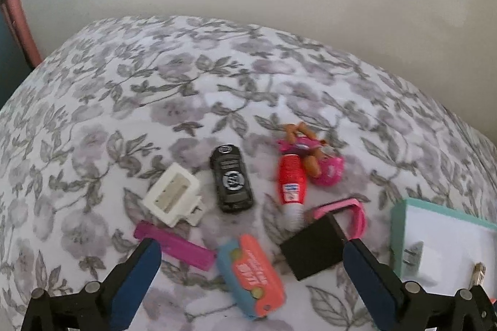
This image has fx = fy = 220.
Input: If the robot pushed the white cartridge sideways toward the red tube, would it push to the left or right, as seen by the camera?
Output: Right.
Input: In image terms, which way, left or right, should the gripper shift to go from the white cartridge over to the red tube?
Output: Right.
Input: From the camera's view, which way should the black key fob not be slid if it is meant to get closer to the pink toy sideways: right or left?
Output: Left.
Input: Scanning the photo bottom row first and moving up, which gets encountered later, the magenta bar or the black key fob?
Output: The black key fob.
